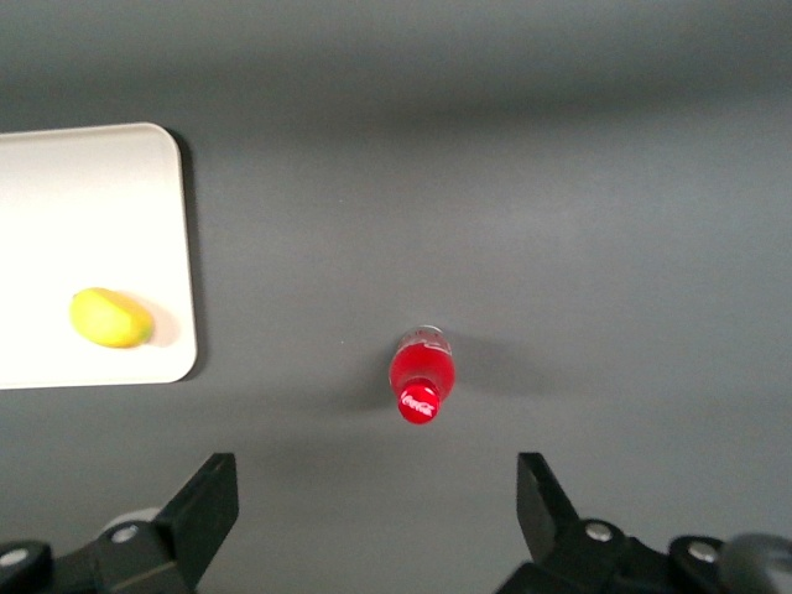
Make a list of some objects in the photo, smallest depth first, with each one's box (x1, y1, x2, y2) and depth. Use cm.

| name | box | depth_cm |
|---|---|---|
| red bottle | [390, 325, 455, 424] | 32.0 |
| yellow lemon | [69, 287, 153, 348] | 45.4 |
| white tray | [0, 124, 196, 389] | 48.4 |

